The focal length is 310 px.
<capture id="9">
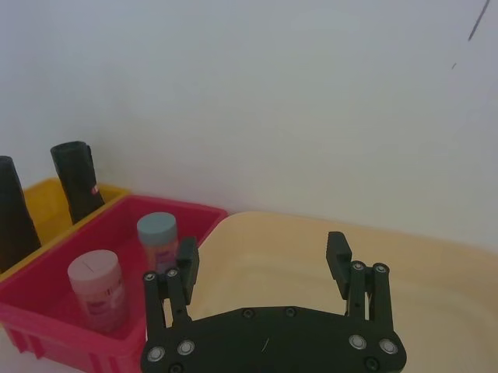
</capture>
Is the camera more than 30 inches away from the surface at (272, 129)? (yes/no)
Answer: No
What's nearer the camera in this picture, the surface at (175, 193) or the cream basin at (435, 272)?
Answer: The cream basin at (435, 272)
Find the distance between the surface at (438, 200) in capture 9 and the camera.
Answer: 14.1 inches
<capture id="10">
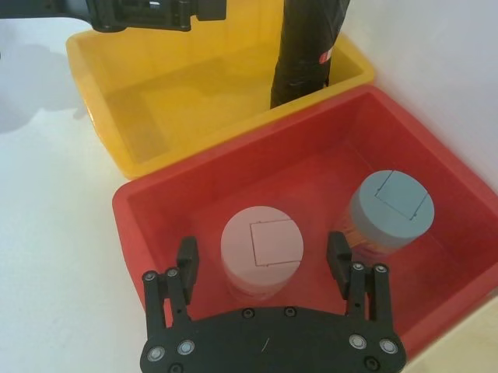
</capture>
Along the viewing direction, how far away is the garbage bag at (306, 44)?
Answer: 9.3 inches
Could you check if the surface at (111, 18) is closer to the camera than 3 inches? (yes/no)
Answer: No
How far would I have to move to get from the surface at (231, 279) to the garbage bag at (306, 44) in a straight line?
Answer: 7.2 inches
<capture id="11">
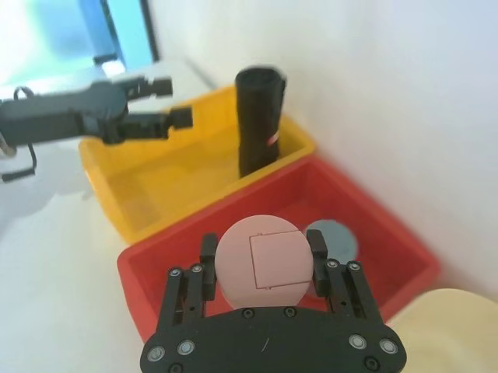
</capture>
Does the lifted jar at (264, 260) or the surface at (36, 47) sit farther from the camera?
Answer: The surface at (36, 47)
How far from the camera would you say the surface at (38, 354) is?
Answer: 11.4 inches
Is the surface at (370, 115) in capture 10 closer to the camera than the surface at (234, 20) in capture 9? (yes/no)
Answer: Yes
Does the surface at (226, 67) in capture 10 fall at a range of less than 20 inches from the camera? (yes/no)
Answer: Yes
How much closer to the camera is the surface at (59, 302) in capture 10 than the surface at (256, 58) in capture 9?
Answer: 4.7 inches
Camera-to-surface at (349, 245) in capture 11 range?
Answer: 10.4 inches
